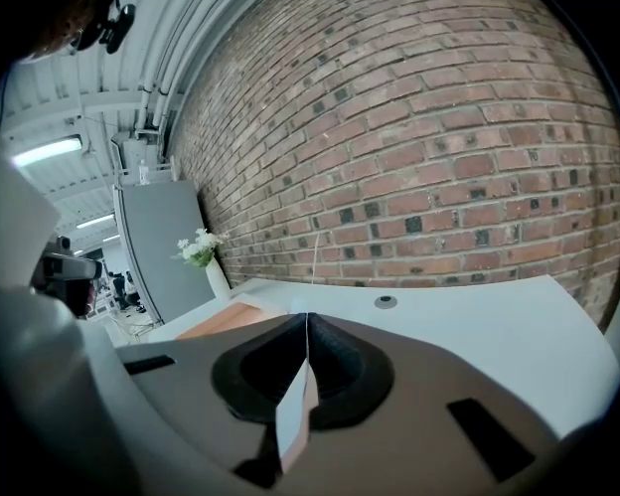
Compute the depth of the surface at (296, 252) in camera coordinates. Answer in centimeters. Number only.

60.7

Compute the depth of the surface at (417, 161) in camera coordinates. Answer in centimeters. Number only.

28.9

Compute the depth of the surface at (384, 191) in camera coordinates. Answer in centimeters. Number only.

36.1

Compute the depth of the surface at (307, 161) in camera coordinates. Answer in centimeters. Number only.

45.1

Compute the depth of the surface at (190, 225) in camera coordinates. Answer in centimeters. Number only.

86.3

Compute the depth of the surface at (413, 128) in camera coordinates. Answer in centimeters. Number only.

26.3

